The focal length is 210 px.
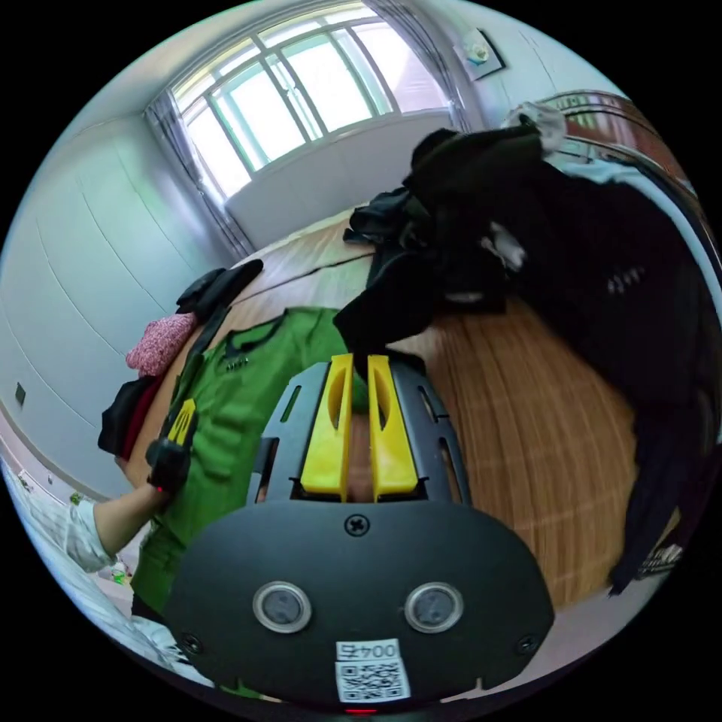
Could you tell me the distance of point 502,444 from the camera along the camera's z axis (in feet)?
0.654

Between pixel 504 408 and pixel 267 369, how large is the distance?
0.418m

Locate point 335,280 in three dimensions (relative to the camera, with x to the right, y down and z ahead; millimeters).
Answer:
(-81, -253, 573)

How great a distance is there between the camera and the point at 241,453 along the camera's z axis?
1.002ft

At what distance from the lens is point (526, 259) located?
0.279 metres

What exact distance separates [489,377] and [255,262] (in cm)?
116.2

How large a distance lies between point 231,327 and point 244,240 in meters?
2.159

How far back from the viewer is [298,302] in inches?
22.27

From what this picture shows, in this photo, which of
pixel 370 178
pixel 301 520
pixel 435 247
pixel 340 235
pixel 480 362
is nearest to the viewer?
pixel 301 520

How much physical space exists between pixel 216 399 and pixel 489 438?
53.6 cm

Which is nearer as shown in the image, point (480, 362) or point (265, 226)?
point (480, 362)

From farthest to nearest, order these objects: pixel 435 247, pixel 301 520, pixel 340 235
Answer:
pixel 340 235
pixel 435 247
pixel 301 520

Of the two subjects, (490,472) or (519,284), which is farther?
(519,284)

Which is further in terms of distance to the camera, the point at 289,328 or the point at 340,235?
the point at 340,235

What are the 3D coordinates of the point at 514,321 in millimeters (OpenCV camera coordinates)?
(249, -77, 292)

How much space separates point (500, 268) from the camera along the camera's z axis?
1.086ft

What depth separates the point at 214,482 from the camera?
0.936 feet

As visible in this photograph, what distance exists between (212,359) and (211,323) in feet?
1.033

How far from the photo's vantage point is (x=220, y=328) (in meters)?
0.712

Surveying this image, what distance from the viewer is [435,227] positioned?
1.148 feet

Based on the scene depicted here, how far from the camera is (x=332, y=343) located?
390mm

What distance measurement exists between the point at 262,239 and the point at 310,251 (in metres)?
1.839

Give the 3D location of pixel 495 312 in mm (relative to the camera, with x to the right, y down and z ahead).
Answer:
(230, -96, 317)
